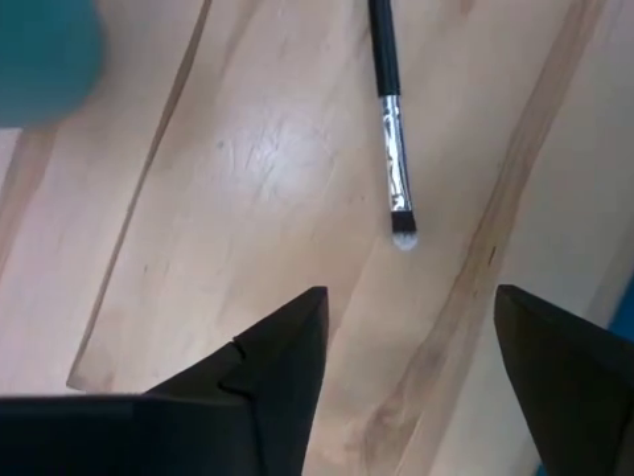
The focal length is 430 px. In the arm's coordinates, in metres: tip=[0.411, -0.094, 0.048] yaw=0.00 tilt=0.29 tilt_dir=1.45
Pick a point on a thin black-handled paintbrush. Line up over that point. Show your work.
Thin black-handled paintbrush: at (404, 230)
Going straight down, the gripper lands at: (403, 272)
Error right in the image ≈ 0.000 m
Error up in the image ≈ 0.016 m
Image right, in the arm's axes = (cos(yaw), sin(yaw)) = (cos(0.00), sin(0.00)) = (1.000, 0.000)
Image up, in the arm's axes = (-sin(yaw), cos(yaw)) = (0.000, 1.000)
Move = error right * image right + error up * image up = 0.000 * (1.000, 0.000) + 0.016 * (0.000, 1.000) = (0.000, 0.016) m
Goal = tip + move = (0.411, -0.094) + (0.000, 0.016) = (0.411, -0.078) m
Distance to move = sqrt(0.000^2 + 0.016^2) = 0.016 m
Already lined up (within 0.02 m)? 0.016 < 0.02, so yes
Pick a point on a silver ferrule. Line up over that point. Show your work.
Silver ferrule: at (390, 101)
Going straight down, the gripper lands at: (403, 272)
Error right in the image ≈ -0.006 m
Error up in the image ≈ 0.061 m
Image right, in the arm's axes = (cos(yaw), sin(yaw)) = (cos(0.00), sin(0.00)) = (1.000, 0.000)
Image up, in the arm's axes = (-sin(yaw), cos(yaw)) = (0.000, 1.000)
Move = error right * image right + error up * image up = -0.006 * (1.000, 0.000) + 0.061 * (0.000, 1.000) = (-0.006, 0.061) m
Goal = tip + move = (0.411, -0.094) + (-0.006, 0.061) = (0.405, -0.033) m
Distance to move = sqrt((-0.006)^2 + 0.061^2) = 0.061 m
Already lined up (within 0.02 m)? 0.061 >= 0.02, so no
